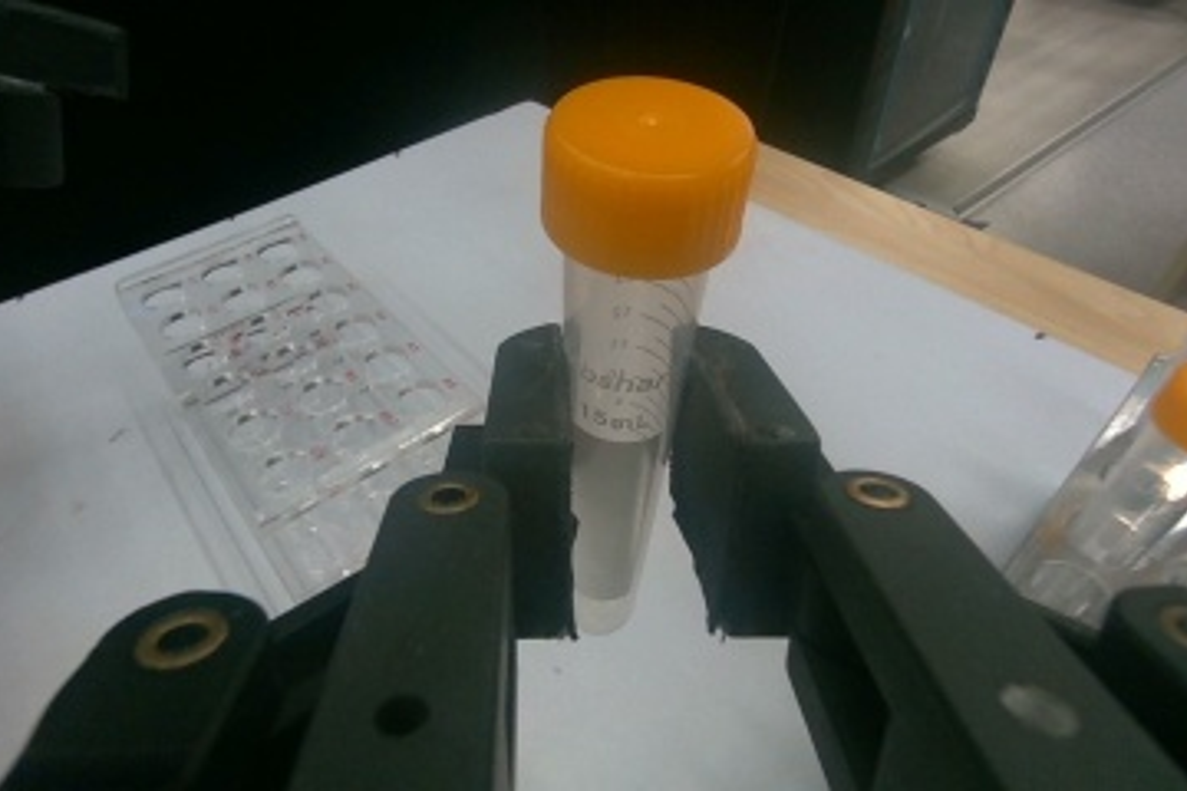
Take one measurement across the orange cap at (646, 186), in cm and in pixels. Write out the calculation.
Real span: about 1.8 cm
Edges: (642, 278), (652, 81)
Span in pixels = sqrt((652 - 642)^2 + (278 - 81)^2) = 197 px
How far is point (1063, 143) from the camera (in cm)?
194.4
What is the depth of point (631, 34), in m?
1.41
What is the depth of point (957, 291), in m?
0.41
